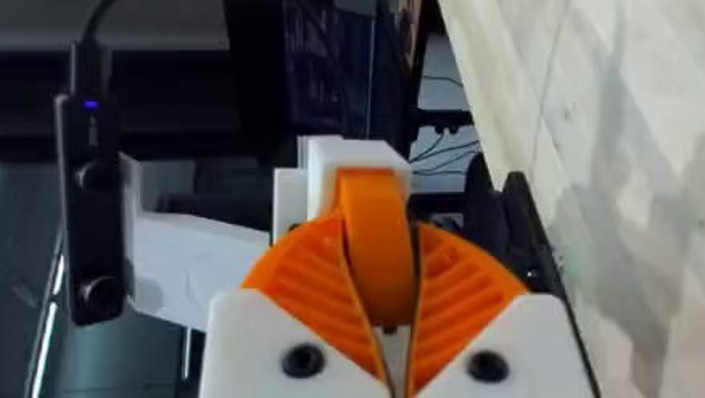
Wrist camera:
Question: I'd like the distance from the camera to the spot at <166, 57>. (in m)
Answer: In camera coordinates, the spot at <166, 57> has a depth of 3.357 meters.

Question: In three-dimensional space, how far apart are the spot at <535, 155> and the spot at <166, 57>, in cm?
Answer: The spot at <535, 155> and the spot at <166, 57> are 322.6 centimeters apart.

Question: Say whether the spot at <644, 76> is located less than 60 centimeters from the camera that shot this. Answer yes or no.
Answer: Yes.

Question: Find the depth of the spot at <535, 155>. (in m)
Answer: The spot at <535, 155> lies at roughly 0.446 meters from the camera.

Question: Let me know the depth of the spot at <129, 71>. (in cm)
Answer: From the viewpoint of this photo, the spot at <129, 71> is 325.4 centimeters away.

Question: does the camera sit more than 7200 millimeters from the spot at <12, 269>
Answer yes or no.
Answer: No.

